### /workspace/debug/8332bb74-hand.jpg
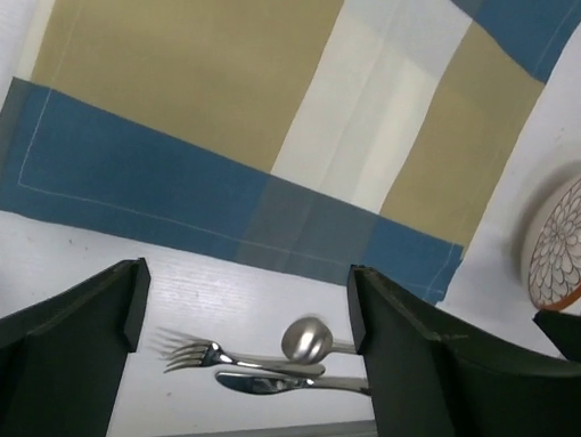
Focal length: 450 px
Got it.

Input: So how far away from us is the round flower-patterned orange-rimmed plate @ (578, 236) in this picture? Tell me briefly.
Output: I'd estimate 66.4 centimetres.
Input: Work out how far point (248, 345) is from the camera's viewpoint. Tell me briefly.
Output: About 41.4 centimetres.
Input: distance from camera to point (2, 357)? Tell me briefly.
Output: Roughly 7.1 centimetres from the viewpoint.
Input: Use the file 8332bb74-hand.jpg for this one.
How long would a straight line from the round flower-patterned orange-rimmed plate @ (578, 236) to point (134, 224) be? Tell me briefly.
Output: ~63.0 centimetres
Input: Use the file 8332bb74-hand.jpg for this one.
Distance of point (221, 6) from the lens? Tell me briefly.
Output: Roughly 29.8 centimetres.
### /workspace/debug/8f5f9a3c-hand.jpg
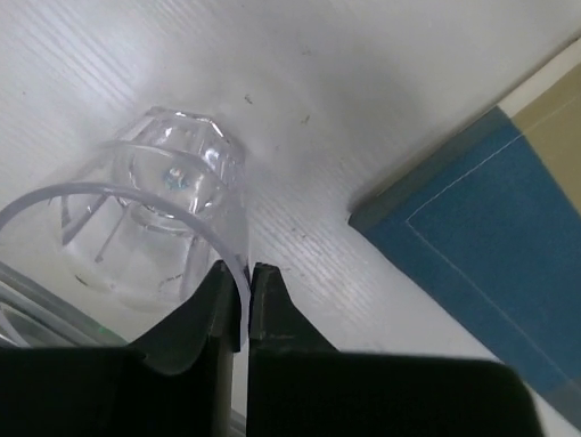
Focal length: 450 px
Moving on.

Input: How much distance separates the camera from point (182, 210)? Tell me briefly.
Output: I'd estimate 20.4 centimetres.
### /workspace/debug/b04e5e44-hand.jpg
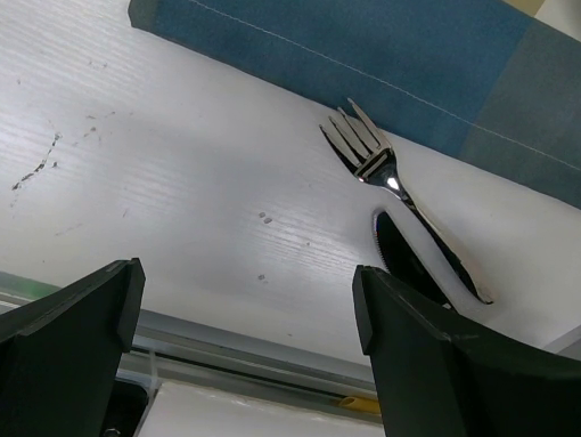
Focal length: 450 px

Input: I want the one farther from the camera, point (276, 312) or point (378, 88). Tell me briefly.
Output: Point (276, 312) is deeper.
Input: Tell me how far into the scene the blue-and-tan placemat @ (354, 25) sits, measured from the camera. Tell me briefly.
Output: Its depth is about 22.2 centimetres.
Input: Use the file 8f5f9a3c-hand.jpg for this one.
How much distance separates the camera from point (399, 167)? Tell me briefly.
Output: Maybe 20.9 centimetres.
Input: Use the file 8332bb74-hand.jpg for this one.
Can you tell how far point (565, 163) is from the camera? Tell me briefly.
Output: 59.3 centimetres, roughly.
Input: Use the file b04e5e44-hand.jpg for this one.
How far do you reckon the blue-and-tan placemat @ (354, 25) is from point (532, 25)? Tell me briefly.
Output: Looks like 9.6 centimetres.
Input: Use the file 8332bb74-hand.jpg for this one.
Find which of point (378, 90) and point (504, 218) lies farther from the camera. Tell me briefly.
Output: Point (504, 218) is deeper.
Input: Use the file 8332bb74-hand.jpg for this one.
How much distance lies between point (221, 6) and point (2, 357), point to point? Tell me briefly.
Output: Estimated: 28.1 centimetres.
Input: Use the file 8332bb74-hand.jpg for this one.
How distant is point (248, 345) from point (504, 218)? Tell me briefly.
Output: Around 35.3 centimetres, point to point.
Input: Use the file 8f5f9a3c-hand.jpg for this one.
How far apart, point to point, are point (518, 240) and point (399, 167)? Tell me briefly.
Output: Roughly 7.7 centimetres.
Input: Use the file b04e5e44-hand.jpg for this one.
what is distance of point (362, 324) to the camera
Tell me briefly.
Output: It's 14.8 centimetres away.
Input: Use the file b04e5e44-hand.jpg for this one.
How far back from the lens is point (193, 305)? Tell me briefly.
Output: Roughly 27.7 centimetres.
